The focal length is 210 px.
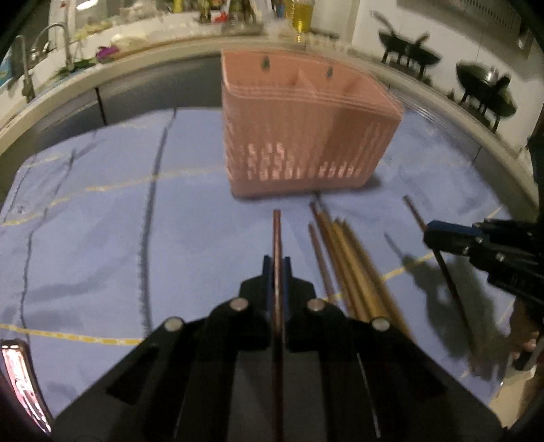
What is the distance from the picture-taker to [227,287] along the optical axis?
0.141 meters

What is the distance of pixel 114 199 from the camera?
0.165 metres

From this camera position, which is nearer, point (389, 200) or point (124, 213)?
point (124, 213)

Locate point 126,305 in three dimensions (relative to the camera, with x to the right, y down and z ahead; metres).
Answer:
(-0.109, 0.066, 0.114)

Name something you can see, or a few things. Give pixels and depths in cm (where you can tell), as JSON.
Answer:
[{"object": "dark brown chopstick", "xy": [277, 231]}, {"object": "tap", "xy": [68, 50]}, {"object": "oil bottle", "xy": [301, 17]}, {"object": "blue cloth", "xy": [101, 221], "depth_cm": 14.8}, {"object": "lit phone", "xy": [17, 374]}, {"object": "pink slotted basket", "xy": [306, 135], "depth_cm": 15.3}]

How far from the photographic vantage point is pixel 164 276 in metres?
0.135

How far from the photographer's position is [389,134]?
171 mm

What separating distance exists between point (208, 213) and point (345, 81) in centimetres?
21.3

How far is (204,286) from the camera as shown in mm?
138

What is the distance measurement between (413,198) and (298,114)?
0.204m

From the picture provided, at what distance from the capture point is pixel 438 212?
22.9cm

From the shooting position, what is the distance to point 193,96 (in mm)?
498

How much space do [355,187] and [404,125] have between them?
13.39 inches

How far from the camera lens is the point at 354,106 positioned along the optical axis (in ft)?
0.449

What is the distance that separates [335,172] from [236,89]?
122 mm

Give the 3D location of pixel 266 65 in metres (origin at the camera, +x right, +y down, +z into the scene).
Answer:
(-0.009, -0.151, 0.173)

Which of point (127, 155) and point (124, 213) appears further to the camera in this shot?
point (127, 155)

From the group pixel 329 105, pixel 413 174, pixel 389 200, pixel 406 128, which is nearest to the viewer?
pixel 329 105
